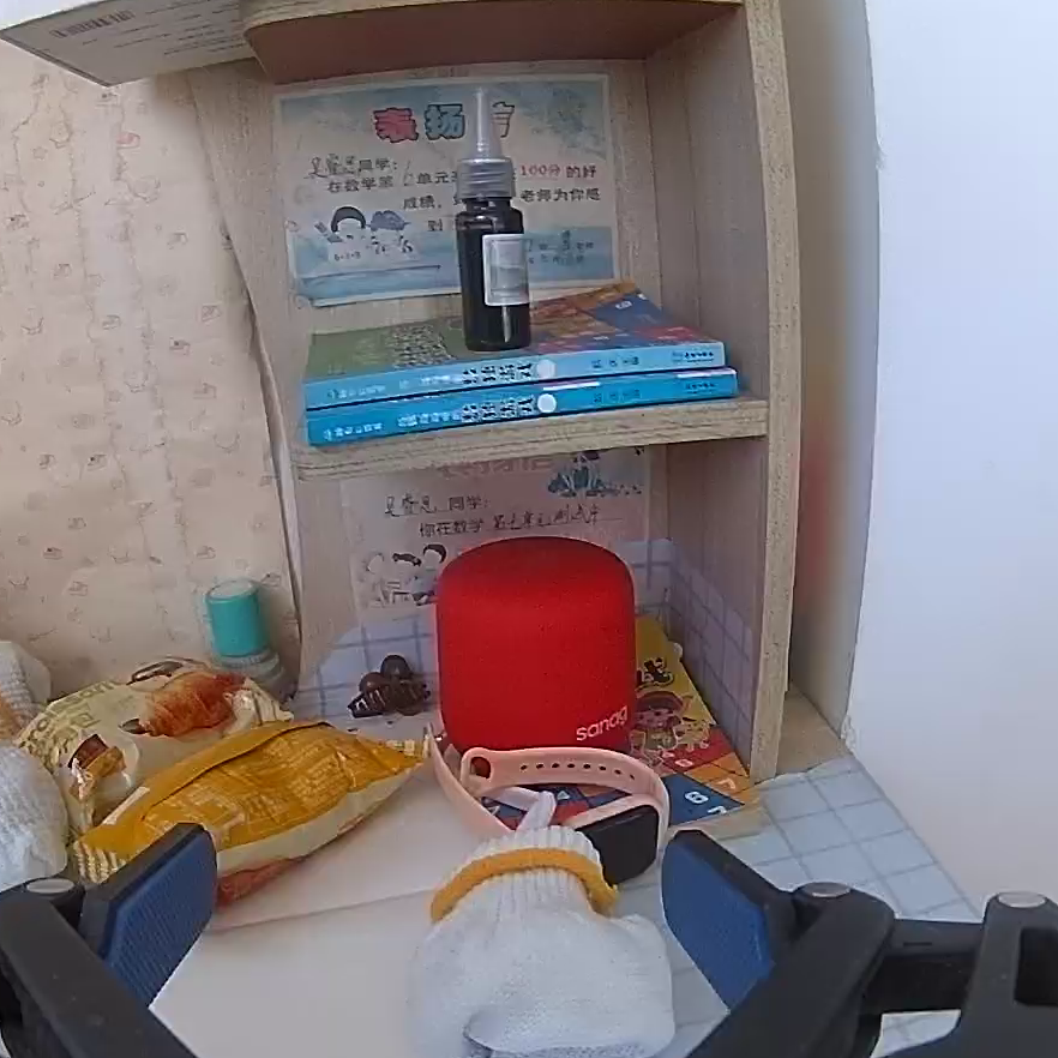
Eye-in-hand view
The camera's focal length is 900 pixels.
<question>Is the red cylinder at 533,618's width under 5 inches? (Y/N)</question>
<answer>Y</answer>
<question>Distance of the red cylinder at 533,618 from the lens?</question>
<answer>12.1 inches</answer>
